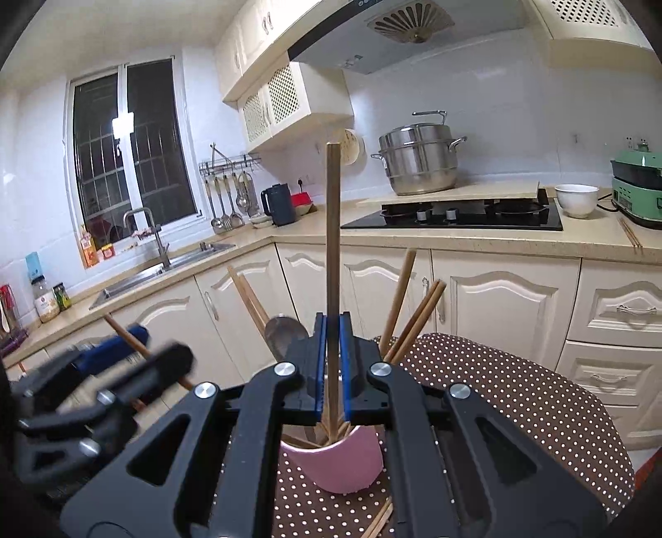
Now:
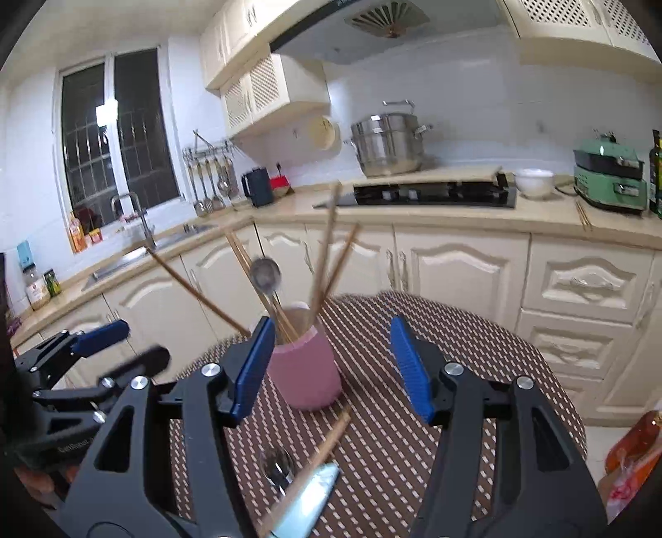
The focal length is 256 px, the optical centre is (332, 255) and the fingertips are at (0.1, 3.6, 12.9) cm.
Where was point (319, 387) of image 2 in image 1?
[357, 474]
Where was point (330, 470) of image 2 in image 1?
out of view
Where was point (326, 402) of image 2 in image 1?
[364, 486]
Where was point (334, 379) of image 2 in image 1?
[375, 463]
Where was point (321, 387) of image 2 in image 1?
[359, 474]
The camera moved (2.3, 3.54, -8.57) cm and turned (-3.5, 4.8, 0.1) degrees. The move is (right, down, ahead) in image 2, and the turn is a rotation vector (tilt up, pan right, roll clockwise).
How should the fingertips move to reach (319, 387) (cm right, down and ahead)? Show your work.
Match in image 1: (357, 474)
Lens distortion: too large to triangulate
Estimated depth ≈ 26.2 cm
Right of the camera ≈ -1.5 cm
Down from the camera ≈ 14.9 cm
Offset = (right, down, depth) - fingertips = (-1.5, 14.9, 26.2) - (0.1, 3.6, 12.9) = (-1.6, 11.3, 13.3) cm
Between the fingers? no
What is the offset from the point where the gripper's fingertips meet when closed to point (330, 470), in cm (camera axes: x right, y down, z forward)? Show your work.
Match in image 1: out of view, so can't triangulate
Estimated depth ≈ 18.2 cm
Right of the camera ≈ -0.2 cm
Down from the camera ≈ 20.8 cm
Offset = (right, down, depth) - fingertips = (-0.2, 20.8, 18.2) - (0.1, 3.6, 12.9) = (-0.3, 17.2, 5.3) cm
Between the fingers? no
